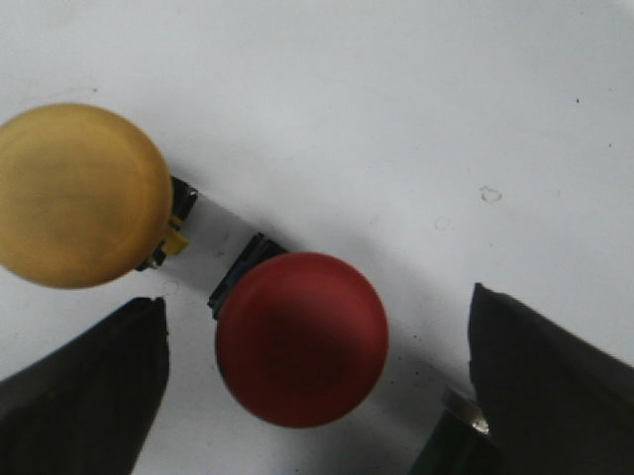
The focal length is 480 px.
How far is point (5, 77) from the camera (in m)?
0.166
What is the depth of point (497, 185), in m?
0.198
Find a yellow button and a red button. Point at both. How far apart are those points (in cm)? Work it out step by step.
Yellow button: at (86, 185), depth: about 9.9 cm
Red button: at (302, 332), depth: about 10.6 cm
Offset across the image: about 5.4 cm
Depth offset = 10.6 - 9.9 = 0.7 cm
Total distance = sqrt(offset across the image^2 + depth offset^2) = sqrt(5.4^2 + 0.7^2) = 5.4 cm
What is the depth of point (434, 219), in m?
0.193
